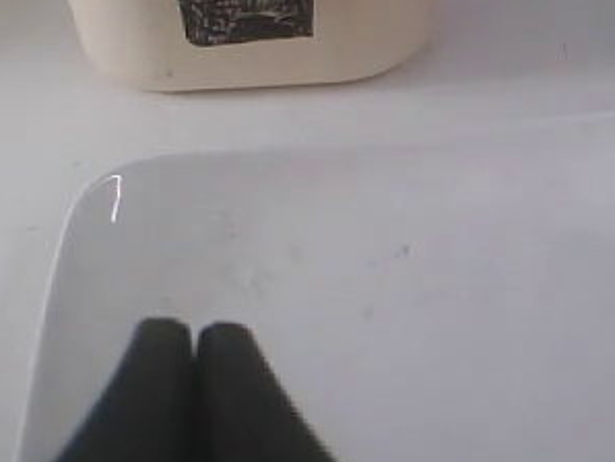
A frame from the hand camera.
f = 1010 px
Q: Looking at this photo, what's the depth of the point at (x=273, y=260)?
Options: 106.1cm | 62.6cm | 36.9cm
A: 36.9cm
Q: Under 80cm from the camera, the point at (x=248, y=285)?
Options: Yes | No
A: Yes
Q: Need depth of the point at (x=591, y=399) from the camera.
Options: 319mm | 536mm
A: 319mm
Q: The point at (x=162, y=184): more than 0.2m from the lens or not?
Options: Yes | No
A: Yes
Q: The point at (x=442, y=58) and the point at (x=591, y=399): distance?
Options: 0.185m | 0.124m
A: 0.185m
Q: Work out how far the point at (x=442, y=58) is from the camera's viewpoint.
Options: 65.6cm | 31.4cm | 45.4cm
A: 45.4cm
